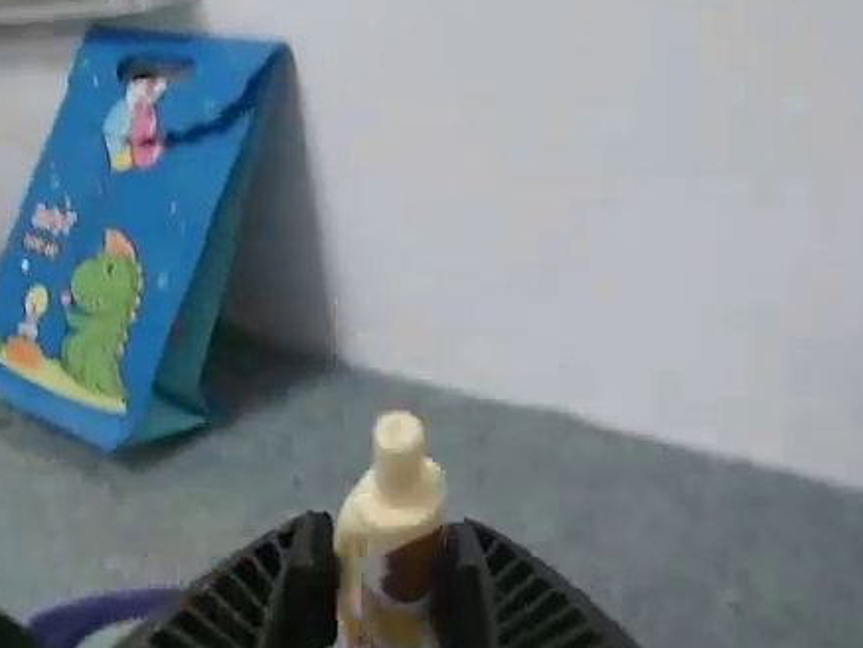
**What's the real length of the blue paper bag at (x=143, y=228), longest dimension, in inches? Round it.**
10 inches

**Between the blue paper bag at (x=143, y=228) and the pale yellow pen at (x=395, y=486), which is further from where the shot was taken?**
the blue paper bag

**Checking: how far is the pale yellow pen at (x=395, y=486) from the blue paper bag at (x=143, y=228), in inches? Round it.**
19 inches

